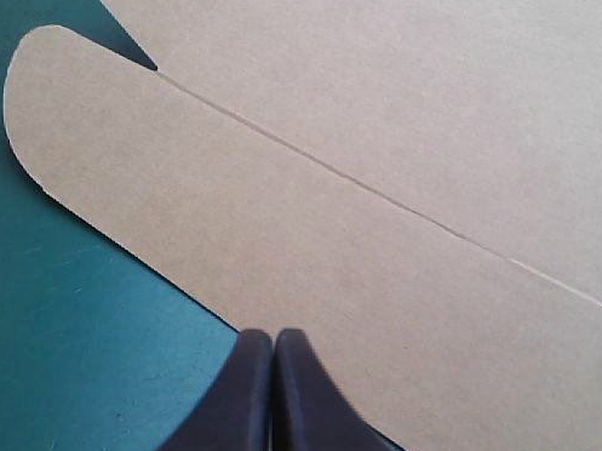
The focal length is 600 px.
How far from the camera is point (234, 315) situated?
0.297m

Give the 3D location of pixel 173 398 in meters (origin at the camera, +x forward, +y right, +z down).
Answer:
(0.269, -0.057, 0.078)

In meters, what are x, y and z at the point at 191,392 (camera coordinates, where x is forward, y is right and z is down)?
(0.272, -0.050, 0.076)

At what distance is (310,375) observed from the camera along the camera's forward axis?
0.099 meters

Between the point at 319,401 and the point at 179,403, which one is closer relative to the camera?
the point at 319,401

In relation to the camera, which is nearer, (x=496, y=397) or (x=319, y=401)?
(x=319, y=401)

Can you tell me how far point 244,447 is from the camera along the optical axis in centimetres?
7.7

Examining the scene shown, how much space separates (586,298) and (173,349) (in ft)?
0.647

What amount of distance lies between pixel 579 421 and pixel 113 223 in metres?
0.247

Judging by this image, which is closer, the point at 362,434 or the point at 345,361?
the point at 362,434

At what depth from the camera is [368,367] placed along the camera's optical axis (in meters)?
0.282

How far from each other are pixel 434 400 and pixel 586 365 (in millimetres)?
71

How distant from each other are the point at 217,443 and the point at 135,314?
229 millimetres

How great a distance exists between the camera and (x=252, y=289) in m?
0.305

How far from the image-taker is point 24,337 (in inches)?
11.11

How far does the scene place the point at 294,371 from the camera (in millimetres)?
100

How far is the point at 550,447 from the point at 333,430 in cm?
21.8

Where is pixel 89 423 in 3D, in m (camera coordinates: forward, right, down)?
(0.259, -0.092, 0.086)

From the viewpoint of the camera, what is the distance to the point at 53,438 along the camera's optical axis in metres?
0.253

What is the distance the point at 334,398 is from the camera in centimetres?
9.2
